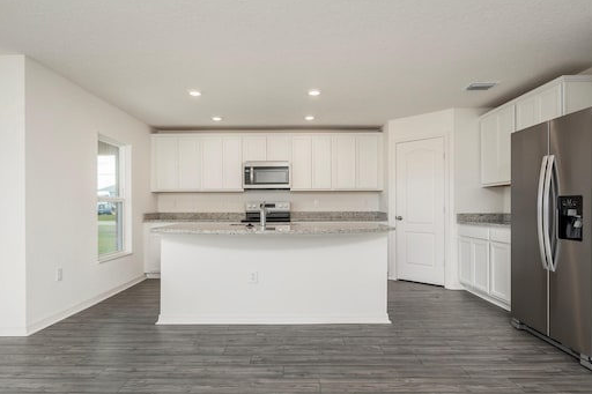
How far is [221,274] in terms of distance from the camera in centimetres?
352

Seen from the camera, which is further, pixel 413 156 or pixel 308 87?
pixel 413 156

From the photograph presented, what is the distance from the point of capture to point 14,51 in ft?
9.96

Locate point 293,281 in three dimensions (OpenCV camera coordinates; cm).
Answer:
(-3, 84, 352)

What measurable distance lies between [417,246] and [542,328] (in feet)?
7.83

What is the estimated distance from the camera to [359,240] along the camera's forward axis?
354 centimetres

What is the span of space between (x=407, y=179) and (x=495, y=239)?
1660mm

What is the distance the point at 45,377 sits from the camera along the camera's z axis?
7.68 ft

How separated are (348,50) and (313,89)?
105 cm

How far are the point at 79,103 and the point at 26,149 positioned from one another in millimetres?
1013

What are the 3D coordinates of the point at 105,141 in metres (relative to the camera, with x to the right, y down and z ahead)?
(-2.50, -0.72, 4.70)

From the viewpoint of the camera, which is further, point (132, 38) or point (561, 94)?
point (561, 94)

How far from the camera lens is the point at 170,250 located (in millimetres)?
3534

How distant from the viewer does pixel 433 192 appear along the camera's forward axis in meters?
5.11

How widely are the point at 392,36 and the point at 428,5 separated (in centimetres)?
43

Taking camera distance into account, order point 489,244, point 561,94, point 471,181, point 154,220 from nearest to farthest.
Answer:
point 561,94 → point 489,244 → point 471,181 → point 154,220

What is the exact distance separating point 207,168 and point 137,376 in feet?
12.9

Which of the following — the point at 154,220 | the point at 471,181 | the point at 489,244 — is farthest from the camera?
the point at 154,220

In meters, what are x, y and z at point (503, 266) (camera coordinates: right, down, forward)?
(2.22, 0.75, 3.84)

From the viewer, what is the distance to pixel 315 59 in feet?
10.4

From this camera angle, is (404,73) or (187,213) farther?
(187,213)

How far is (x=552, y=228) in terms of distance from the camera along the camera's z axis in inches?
108

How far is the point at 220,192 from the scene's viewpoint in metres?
6.12
